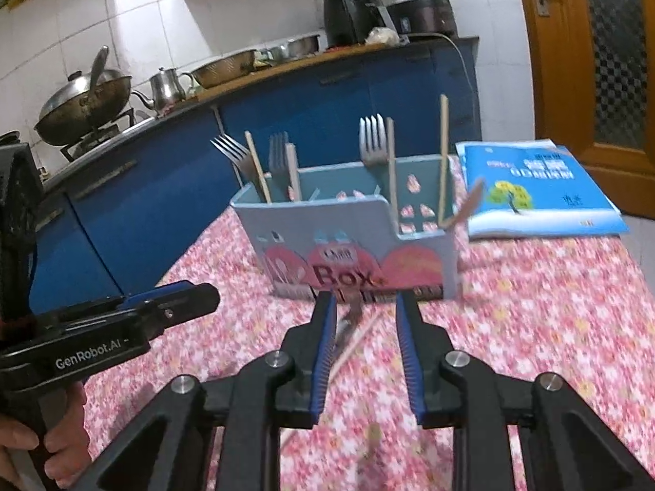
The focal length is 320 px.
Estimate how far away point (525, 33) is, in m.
1.103
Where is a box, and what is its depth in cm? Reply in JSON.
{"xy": [338, 240], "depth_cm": 24.8}
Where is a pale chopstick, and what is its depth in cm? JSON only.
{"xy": [250, 142], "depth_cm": 30.2}
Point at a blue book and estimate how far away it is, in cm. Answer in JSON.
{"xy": [538, 189], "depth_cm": 37.2}
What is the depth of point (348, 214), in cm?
23.2
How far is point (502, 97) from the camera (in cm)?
135.7
